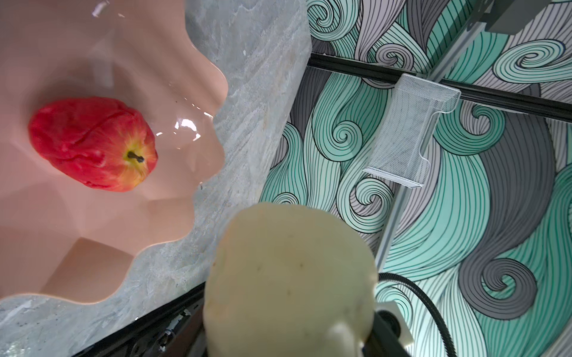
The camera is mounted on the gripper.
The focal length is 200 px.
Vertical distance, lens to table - 9.1in
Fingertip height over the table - 8.7in
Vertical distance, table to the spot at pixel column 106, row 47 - 0.8in
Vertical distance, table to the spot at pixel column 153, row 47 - 1.3in
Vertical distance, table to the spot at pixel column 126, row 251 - 2.1in
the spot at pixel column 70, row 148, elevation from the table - 2.3in
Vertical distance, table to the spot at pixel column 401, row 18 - 9.2in
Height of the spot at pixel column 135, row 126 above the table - 2.7in
